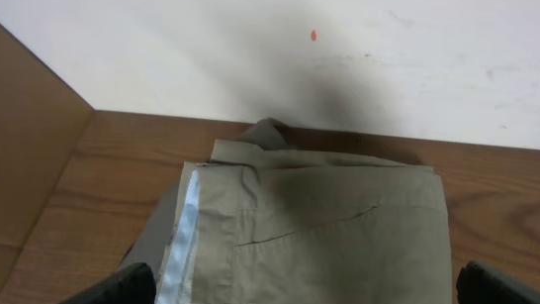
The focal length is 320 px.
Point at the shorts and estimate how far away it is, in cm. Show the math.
Location: (324, 253)
Edge pixels: (142, 231), (448, 231)
Size in the image = 448 - 142 = 306 px
Real size ≈ 31.2 cm
Depth = focal length * real size / size in the image = 320 * 31.2 / 306 = 32.6 cm
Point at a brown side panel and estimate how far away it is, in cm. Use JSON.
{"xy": [29, 155], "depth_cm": 40.0}
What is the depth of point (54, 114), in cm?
42.9
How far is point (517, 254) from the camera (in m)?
0.37
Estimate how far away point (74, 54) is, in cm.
38.4
